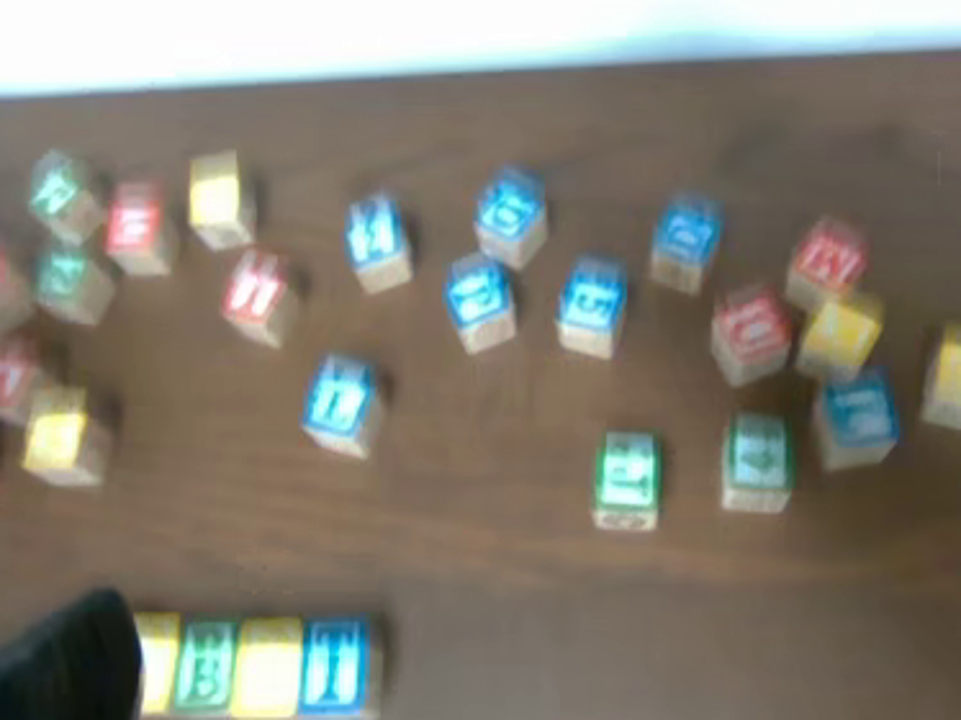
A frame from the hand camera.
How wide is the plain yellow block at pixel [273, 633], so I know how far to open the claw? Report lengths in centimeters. About 3 centimeters.
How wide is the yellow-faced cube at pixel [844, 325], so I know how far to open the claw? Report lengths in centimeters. About 3 centimeters.
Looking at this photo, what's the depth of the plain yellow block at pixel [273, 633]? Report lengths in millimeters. It's roughly 386 millimeters from the lens.
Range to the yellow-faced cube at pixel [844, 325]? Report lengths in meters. 0.42 meters.
